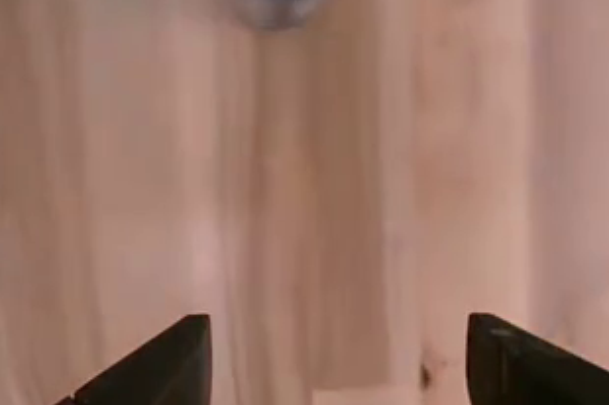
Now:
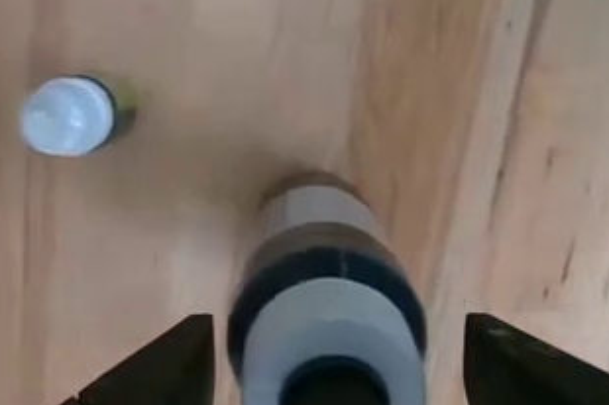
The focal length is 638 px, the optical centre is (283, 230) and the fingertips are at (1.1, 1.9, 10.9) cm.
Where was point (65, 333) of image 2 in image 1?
[96, 114]
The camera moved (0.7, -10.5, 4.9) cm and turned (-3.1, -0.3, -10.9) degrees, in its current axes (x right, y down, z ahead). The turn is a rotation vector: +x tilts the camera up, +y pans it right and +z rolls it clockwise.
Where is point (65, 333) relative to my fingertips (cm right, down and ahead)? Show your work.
In image 1: (96, 114)
Lens distortion: small
Corrected for the turn = (96, 114) rotated by (3.1, 0.3, 10.9) degrees = (126, 45)
Parallax in y = 45 - 333 = -288 px
Pixels from centre = 45 - 230 = -185 px
Depth = (focal length * move down - pixels from centre * move ahead) / parallax = (638 * (-10.5) - (-185) * 4.9) / (-288) = (-6699 - (-906.5)) / (-288) = -5792.5 / (-288) = 20.1 cm
Right of the camera = (x - centre x) * depth / focal length = (65 - 283) * 20.1 / 638 = -6.9 cm
Down from the camera = (y - centre y) * depth / focal length = (333 - 230) * 20.1 / 638 = 3.2 cm
Offset = (right, down, depth) - fingertips = (-6.9, 3.2, 20.1) - (1.1, 1.9, 10.9) = (-8.0, 1.3, 9.2) cm
Between the fingers? no
